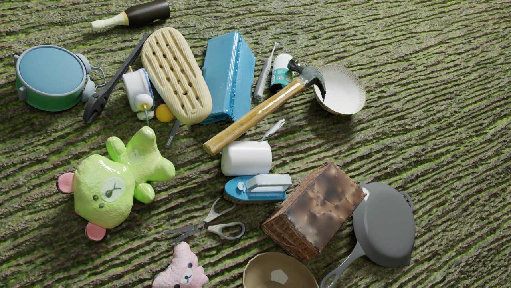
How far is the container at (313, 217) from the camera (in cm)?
77.3
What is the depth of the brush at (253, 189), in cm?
76.7
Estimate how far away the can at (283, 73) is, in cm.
92.0
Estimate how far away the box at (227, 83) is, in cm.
87.7
